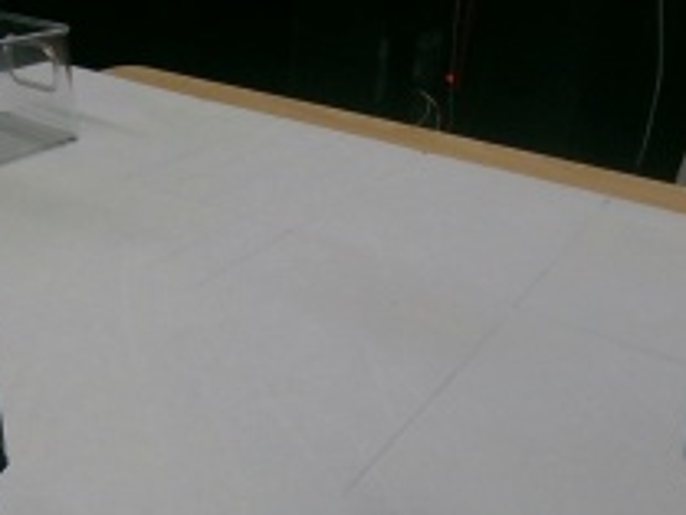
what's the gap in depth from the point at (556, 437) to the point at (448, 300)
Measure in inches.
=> 3.0
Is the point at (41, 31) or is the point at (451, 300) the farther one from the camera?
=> point at (41, 31)
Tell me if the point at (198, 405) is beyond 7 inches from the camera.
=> Yes
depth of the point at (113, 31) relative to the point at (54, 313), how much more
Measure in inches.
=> 43.0
